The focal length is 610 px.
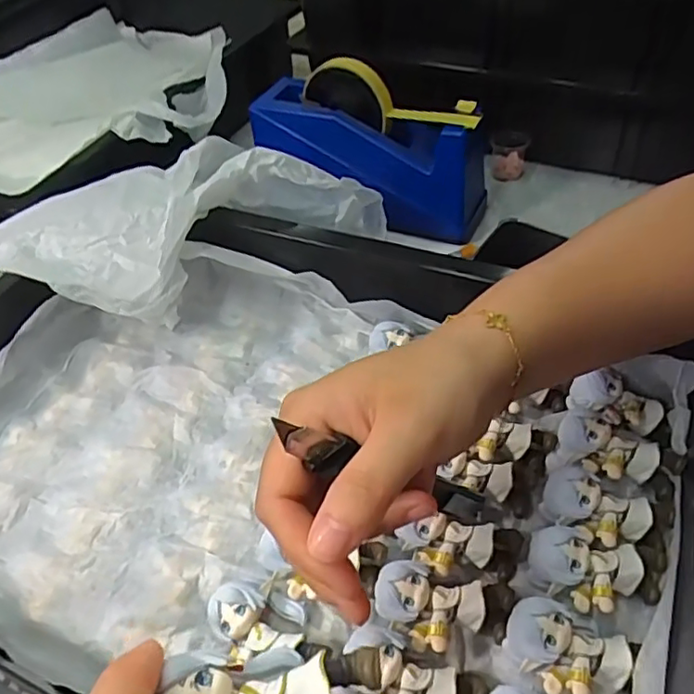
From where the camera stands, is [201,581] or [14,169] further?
[14,169]

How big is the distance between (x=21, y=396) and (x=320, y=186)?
24.9cm

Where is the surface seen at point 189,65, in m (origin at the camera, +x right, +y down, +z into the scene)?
(-0.186, -0.334, 0.717)

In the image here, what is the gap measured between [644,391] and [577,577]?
13.5 centimetres

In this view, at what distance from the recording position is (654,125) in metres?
0.50

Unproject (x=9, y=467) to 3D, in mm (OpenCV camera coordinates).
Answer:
(-207, 74, 371)

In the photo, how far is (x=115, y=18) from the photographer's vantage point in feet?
2.53

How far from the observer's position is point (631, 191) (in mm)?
554

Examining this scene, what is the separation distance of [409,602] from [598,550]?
0.10 m

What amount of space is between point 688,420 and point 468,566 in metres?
0.15

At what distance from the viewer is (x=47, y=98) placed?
66.4 cm

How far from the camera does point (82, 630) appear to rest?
30.3 centimetres

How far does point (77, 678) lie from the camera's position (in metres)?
0.30

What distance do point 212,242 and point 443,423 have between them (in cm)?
28.1

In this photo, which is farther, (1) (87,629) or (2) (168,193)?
(2) (168,193)

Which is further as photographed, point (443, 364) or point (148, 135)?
point (148, 135)

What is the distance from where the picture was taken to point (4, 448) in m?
0.38

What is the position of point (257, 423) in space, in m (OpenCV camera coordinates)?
(-0.056, 0.048, 0.377)

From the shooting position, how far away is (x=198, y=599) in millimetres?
313

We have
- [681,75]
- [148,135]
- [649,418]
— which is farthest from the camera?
[148,135]

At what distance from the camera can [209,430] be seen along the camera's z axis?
1.249ft

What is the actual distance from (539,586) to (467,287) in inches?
6.81

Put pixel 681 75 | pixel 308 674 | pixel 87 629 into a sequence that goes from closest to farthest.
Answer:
pixel 308 674, pixel 87 629, pixel 681 75
